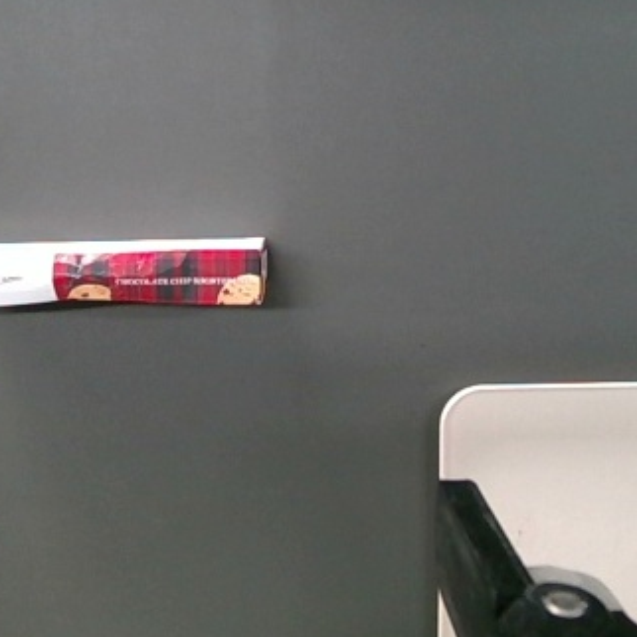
measured fingertip distance to the red cookie box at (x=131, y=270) - 369 mm
